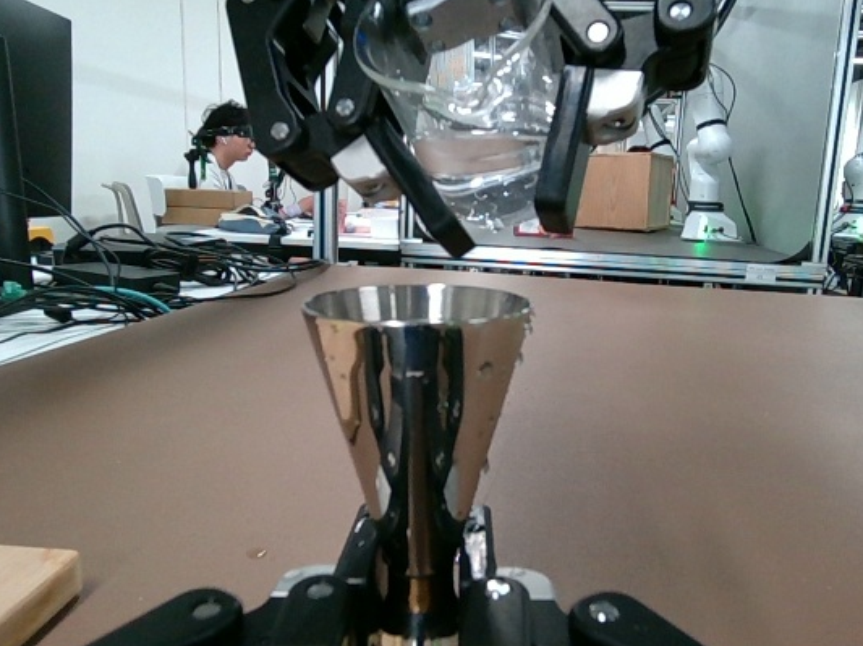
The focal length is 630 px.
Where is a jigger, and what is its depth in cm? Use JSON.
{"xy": [416, 358], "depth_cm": 10.3}
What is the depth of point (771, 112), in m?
2.241
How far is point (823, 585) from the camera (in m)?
0.283
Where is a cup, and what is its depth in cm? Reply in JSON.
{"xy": [455, 39], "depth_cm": 19.4}
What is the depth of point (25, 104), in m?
0.906
